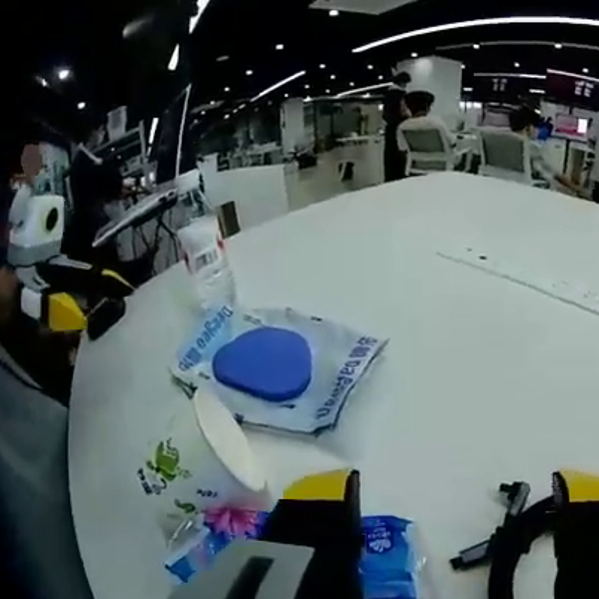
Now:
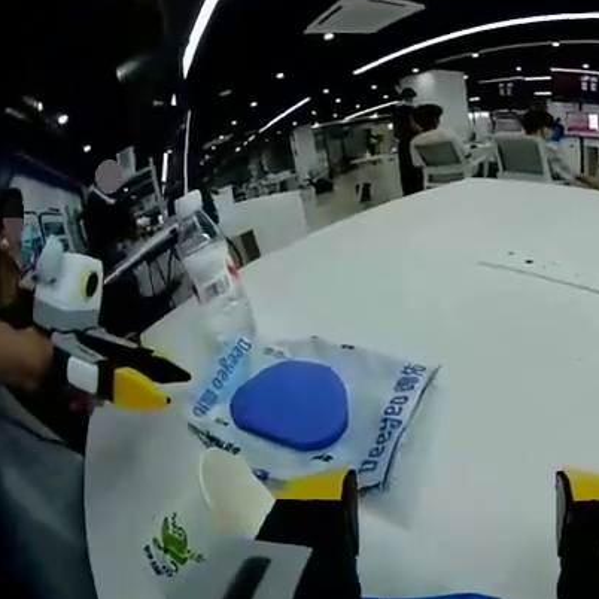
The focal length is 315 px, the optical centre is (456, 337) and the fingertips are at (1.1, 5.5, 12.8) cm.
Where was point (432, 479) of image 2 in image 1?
[372, 426]
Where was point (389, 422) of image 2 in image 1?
[343, 380]
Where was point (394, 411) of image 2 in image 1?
[347, 372]
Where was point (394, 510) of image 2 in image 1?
[340, 448]
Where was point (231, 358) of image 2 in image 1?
[215, 322]
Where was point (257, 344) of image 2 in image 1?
[237, 311]
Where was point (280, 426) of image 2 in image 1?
[254, 381]
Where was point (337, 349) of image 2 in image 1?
[307, 320]
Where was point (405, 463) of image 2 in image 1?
[352, 411]
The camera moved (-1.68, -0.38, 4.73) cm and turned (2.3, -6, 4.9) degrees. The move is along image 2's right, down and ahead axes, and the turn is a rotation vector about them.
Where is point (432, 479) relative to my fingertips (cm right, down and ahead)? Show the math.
Same point in image 1: (372, 426)
Lens distortion: too large to triangulate
Depth ≈ 16.2 cm
Right of the camera ≈ -1.3 cm
Down from the camera ≈ 7.8 cm
Offset = (right, down, depth) − fingertips = (-1.3, 7.8, 16.2) − (1.1, 5.5, 12.8) = (-2.4, 2.3, 3.4) cm
Between the fingers? no
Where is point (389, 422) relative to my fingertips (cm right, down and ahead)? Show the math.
Same point in image 1: (343, 380)
Lens distortion: small
Without the rotation = (343, 380) rotated by (-2.3, 6, -4.9) degrees = (383, 399)
Parallax in y = 399 − 422 = -23 px
Pixels from centre = 399 − 337 = 62 px
Depth = (focal length × move down − pixels from centre × move ahead) ÷ parallax = (315 × (-0.38) − 62 × 4.73) ÷ (-23) = (-119.7 − 293.26) ÷ (-23) = -412.96 ÷ (-23) = 18.0 cm
Right of the camera ≈ -4.0 cm
Down from the camera ≈ 5.0 cm
Offset = (right, down, depth) − fingertips = (-4.0, 5.0, 18.0) − (1.1, 5.5, 12.8) = (-5.1, -0.5, 5.2) cm
Between the fingers? no
